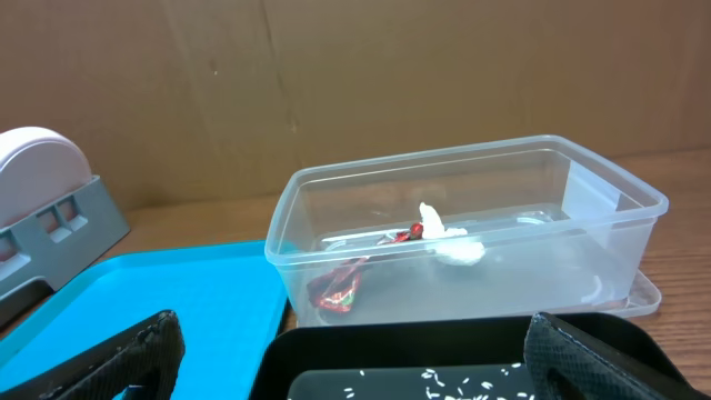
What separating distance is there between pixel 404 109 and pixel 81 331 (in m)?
0.506

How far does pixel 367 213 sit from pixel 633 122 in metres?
0.447

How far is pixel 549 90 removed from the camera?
0.538m

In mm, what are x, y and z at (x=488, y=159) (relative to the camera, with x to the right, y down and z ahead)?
(159, -46, 421)

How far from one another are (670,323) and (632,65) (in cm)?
39.9

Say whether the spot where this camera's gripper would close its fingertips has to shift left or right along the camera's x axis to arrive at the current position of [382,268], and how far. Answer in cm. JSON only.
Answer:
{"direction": "right", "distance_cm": 2.3}

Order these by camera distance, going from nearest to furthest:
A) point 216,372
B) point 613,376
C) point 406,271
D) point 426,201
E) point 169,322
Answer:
1. point 613,376
2. point 169,322
3. point 406,271
4. point 216,372
5. point 426,201

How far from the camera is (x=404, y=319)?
311 mm

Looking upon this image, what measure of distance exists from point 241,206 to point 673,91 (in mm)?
698

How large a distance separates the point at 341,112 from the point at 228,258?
0.280 meters

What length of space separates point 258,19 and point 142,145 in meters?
0.309

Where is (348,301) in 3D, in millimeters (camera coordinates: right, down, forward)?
(-4, 86, 299)

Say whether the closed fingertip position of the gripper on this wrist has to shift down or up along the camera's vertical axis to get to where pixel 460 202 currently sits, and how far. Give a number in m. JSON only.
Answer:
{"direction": "up", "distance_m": 0.029}

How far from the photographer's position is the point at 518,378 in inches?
10.39

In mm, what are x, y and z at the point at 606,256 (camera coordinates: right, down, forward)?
(197, 45, 278)

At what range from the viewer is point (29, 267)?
1.467 ft

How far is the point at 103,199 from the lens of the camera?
1.866 ft

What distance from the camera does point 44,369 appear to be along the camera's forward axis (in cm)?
34.8

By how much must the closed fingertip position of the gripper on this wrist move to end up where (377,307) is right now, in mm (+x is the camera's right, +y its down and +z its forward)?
(21, 57, 209)

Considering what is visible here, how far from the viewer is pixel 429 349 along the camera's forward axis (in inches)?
11.00

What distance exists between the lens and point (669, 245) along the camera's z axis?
1.207ft

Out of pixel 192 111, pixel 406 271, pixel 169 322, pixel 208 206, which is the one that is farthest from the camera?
pixel 208 206

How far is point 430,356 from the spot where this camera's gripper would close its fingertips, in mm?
215

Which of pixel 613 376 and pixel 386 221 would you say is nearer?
pixel 613 376

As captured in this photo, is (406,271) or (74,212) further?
(74,212)

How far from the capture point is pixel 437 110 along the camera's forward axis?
56.4 cm

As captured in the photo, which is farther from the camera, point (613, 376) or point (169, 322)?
point (169, 322)
